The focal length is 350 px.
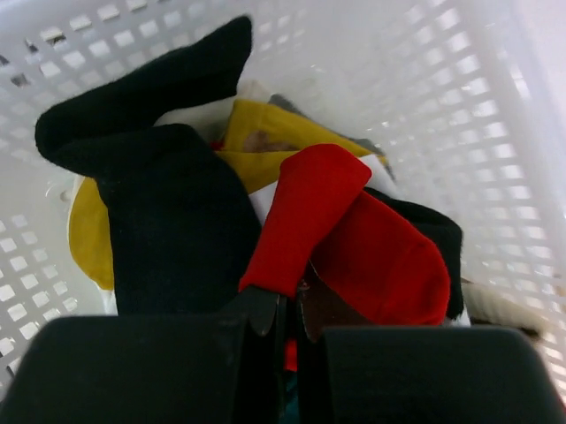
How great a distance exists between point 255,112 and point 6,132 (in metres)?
0.115

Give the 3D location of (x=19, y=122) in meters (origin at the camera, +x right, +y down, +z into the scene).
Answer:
(-0.117, -0.040, 0.149)

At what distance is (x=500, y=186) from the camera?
6.35 inches

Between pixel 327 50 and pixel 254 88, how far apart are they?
0.161 feet

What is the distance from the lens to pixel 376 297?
119 millimetres

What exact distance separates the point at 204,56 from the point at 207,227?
0.258ft

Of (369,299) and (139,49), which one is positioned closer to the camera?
(369,299)

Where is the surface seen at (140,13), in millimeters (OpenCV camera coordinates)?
(-53, -72, 123)

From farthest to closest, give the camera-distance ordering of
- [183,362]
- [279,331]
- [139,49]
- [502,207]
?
[502,207] → [139,49] → [279,331] → [183,362]

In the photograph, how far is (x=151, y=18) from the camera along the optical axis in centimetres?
12.8

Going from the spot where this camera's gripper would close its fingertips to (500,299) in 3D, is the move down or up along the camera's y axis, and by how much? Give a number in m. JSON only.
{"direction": "down", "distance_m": 0.028}

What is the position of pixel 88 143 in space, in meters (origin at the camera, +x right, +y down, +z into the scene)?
(-0.087, -0.030, 0.149)

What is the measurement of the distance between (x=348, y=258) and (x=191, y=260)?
70 millimetres

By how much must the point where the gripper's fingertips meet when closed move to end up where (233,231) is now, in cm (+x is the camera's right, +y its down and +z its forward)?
(-2.5, -1.1, 0.4)

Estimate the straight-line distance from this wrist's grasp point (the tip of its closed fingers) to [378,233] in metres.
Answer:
0.042

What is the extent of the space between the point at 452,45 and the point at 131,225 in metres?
0.167

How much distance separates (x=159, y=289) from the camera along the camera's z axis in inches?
6.19

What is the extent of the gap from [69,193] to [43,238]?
0.027 meters

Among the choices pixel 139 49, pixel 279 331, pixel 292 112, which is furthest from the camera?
pixel 292 112

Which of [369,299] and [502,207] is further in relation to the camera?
[502,207]

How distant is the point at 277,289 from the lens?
0.318 feet

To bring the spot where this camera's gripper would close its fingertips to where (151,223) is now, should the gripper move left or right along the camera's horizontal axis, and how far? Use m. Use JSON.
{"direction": "left", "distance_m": 0.064}

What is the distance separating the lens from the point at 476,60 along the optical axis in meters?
0.144

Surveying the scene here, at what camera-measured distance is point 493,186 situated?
0.164 meters

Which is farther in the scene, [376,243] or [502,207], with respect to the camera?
[502,207]

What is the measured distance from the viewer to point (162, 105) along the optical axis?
0.169 meters

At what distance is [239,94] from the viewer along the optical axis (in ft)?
0.641
